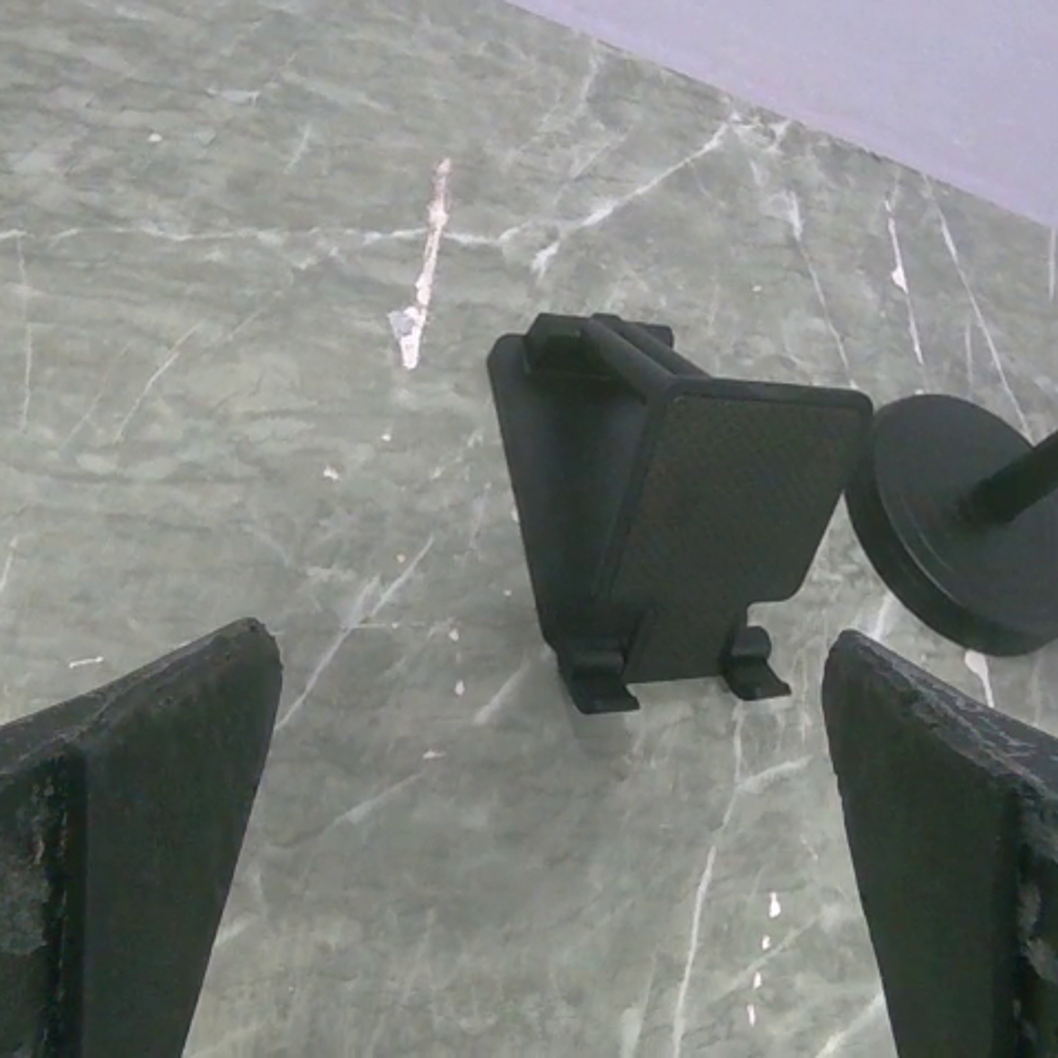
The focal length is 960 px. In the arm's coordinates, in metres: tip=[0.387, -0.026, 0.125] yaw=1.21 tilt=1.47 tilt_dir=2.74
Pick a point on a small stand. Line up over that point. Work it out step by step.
Small stand: pixel (675, 463)
Going straight down, the gripper lands at: (384, 835)
Gap right in the image ~ 0.048 m
Gap up in the image ~ 0.080 m
Image right, in the arm's axes = (cos(yaw), sin(yaw)) = (cos(1.21), sin(1.21)) = (0.353, 0.936)
Image up, in the arm's axes = (-sin(yaw), cos(yaw)) = (-0.936, 0.353)
Move = gap right * image right + gap up * image up = 0.048 * (0.353, 0.936) + 0.080 * (-0.936, 0.353) = (-0.058, 0.073) m
Target = tip + move = (0.387, -0.026) + (-0.058, 0.073) = (0.329, 0.047) m
Length of the move = sqrt((-0.058)**2 + 0.073**2) = 0.093 m
Lined up before the move (within 0.02 m)? 0.093 >= 0.02, so no
